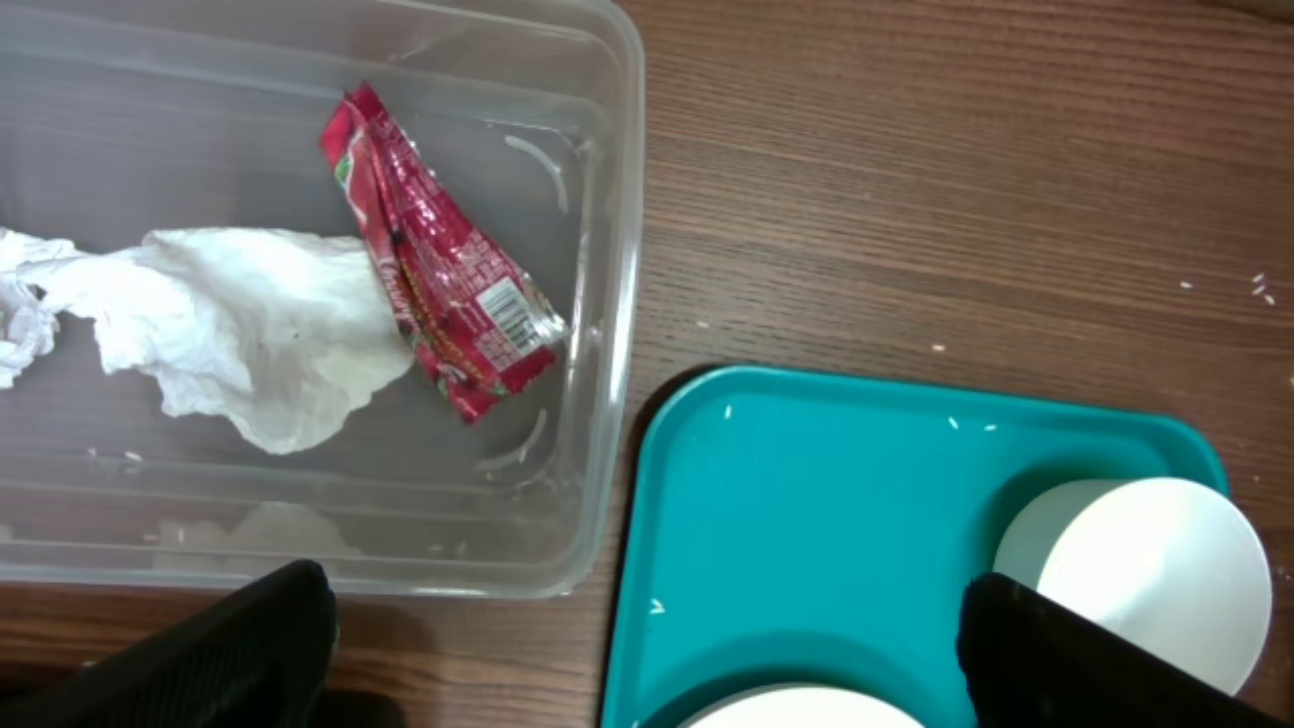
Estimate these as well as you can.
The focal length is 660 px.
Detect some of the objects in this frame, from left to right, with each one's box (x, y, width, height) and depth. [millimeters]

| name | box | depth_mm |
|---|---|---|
| clear plastic container | [0, 0, 643, 597] | 271 |
| crumpled white tissue | [0, 229, 412, 226] | 261 |
| red snack wrapper | [319, 83, 249, 340] | 279 |
| teal tray | [600, 366, 625, 362] | 317 |
| white cup | [995, 477, 277, 219] | 326 |

